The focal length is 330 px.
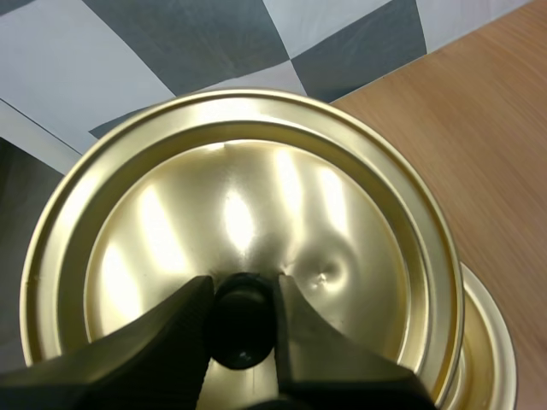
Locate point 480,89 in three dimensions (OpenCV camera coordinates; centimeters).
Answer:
(21.9, -12.6, 35.9)

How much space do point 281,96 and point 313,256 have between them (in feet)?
0.235

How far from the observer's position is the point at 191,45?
1.234 ft

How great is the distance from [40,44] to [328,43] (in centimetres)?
32.2

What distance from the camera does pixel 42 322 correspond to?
137 mm

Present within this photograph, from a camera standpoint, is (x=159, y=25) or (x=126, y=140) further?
(x=159, y=25)

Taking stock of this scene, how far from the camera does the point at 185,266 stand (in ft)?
0.480

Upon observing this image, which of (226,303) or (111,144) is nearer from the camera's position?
(226,303)

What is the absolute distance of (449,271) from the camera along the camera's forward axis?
137mm

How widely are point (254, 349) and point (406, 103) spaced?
1.185ft

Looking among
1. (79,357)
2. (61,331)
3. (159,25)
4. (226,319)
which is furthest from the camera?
(159,25)

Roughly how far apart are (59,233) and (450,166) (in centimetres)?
33.1

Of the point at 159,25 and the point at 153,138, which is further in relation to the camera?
the point at 159,25

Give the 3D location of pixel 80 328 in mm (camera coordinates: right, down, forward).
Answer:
(-86, 54, 143)

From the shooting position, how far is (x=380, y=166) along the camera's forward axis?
14.1cm

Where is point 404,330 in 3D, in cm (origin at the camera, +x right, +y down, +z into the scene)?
(5.4, 5.5, 14.2)

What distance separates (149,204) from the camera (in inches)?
5.86

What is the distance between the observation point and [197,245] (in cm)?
14.7

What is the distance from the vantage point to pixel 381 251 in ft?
0.478

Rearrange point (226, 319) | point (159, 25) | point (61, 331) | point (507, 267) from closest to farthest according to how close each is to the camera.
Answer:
point (226, 319) → point (61, 331) → point (507, 267) → point (159, 25)

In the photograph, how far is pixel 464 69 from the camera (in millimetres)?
379

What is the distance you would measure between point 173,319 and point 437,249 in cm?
10.7

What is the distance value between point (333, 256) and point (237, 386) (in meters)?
0.067
